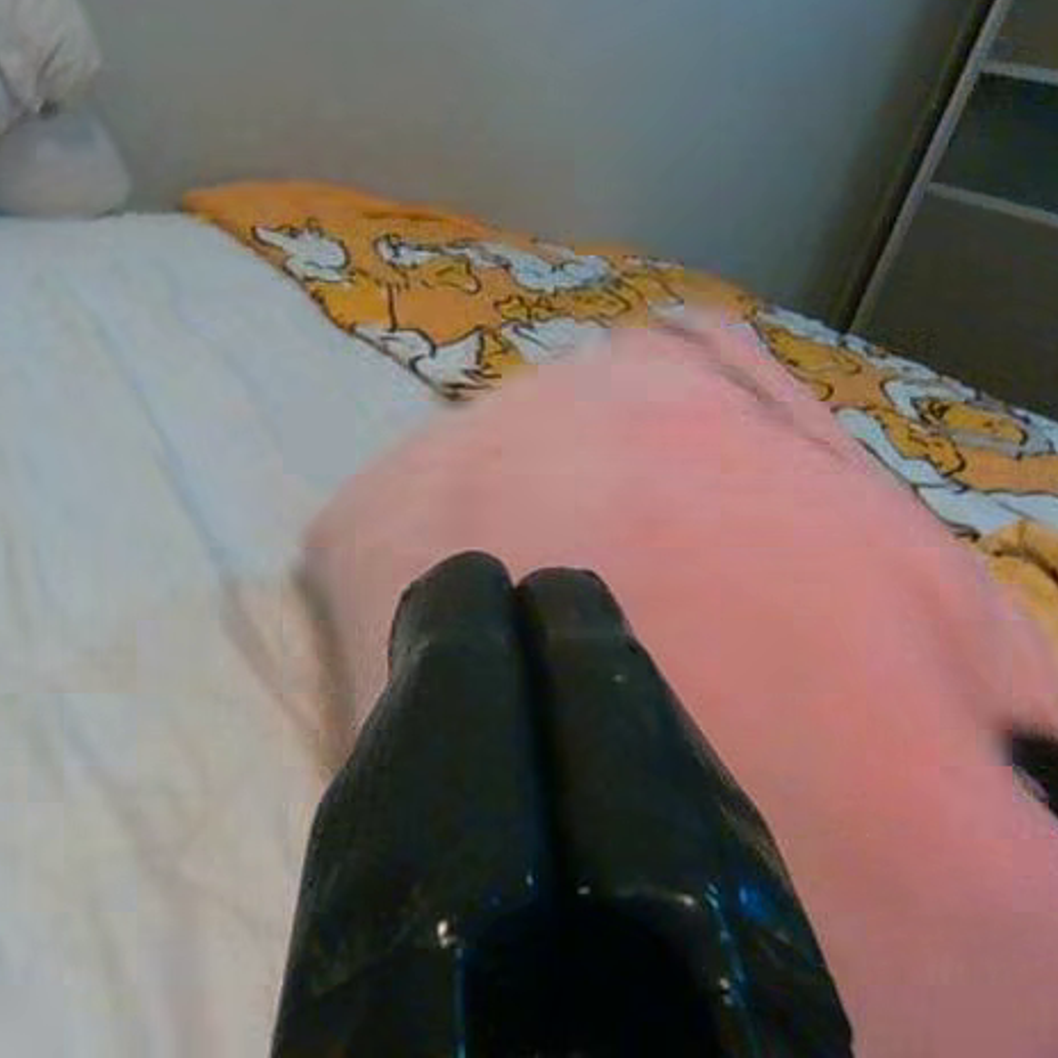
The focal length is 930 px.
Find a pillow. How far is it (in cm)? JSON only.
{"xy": [55, 167], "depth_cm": 96.6}
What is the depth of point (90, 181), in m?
1.005
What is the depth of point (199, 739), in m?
0.395
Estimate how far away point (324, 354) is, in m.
0.820
